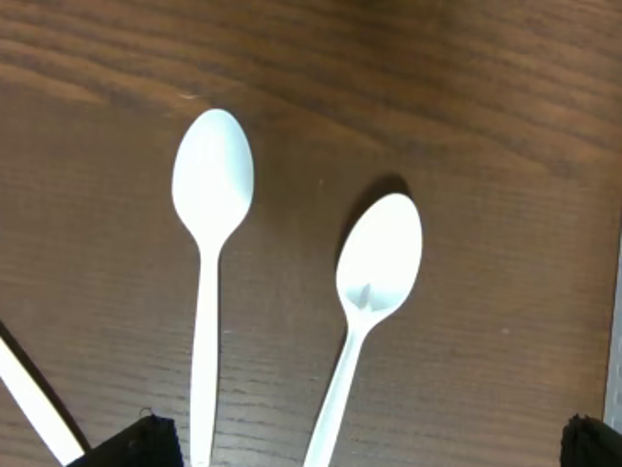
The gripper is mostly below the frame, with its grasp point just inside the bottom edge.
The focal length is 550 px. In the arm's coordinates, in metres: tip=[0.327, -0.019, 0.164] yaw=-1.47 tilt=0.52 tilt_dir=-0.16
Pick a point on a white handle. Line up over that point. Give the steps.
White handle: at (29, 396)
Going straight down, the gripper lands at: (308, 338)
Gap right in the image ≈ -0.126 m
Gap up in the image ≈ -0.025 m
Image right, in the arm's axes = (cos(yaw), sin(yaw)) = (cos(-1.47), sin(-1.47)) = (0.101, -0.995)
Image up, in the arm's axes = (-sin(yaw), cos(yaw)) = (0.995, 0.101)
Move = gap right × image right + gap up × image up = -0.126 × (0.101, -0.995) + (-0.025) × (0.995, 0.101) = (-0.038, 0.123) m
New position = tip + move = (0.327, -0.019) + (-0.038, 0.123) = (0.289, 0.104) m
Length of the move = √((-0.038)² + 0.123²) = 0.129 m
Already lined up (within 0.02 m)? 0.129 ≥ 0.02, so no
